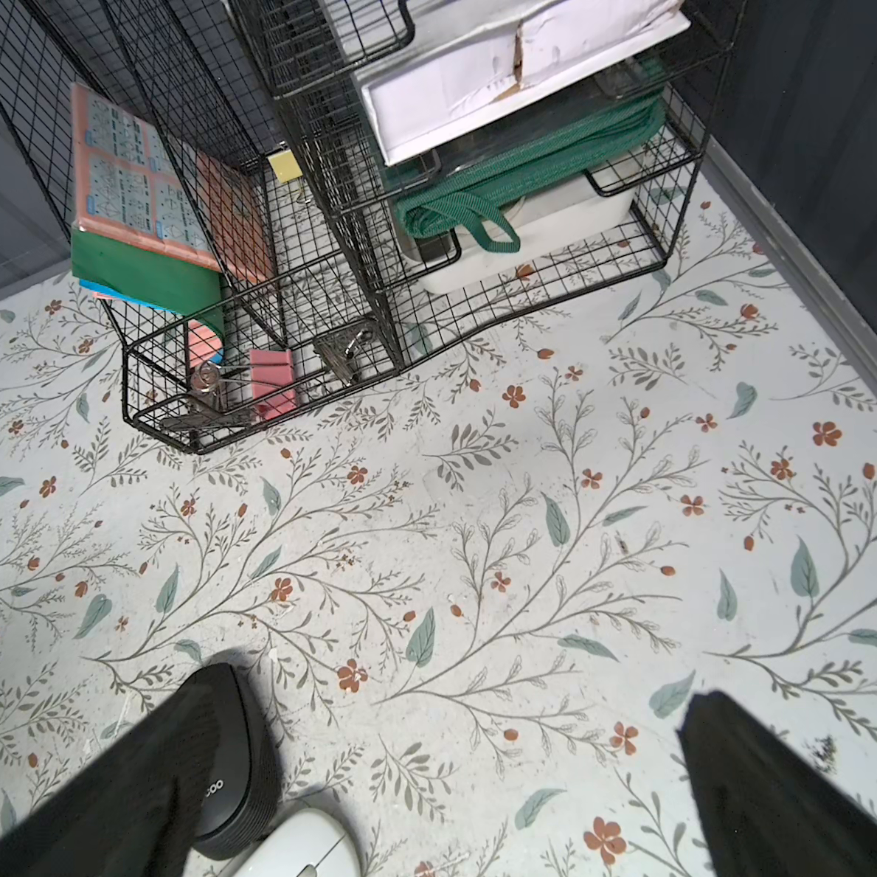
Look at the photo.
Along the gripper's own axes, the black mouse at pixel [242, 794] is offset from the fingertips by 12.3 cm to the left, 20.9 cm down and 10.3 cm forward.
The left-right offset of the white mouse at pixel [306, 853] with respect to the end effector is 8.3 cm to the left.
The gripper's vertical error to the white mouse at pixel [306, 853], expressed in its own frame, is 22.3 cm down.
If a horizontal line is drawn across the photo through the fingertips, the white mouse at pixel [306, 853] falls below it.
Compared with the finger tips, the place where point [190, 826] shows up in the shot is lower.
